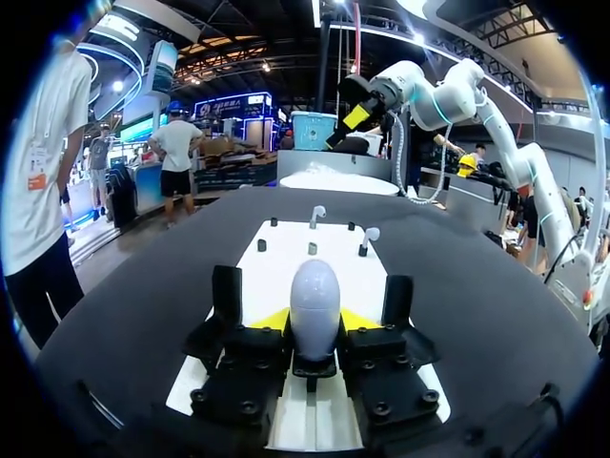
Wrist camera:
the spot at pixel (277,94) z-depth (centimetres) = 489.9
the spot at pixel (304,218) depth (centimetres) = 37.5
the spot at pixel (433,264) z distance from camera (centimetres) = 22.6
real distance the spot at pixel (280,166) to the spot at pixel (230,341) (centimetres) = 136.4
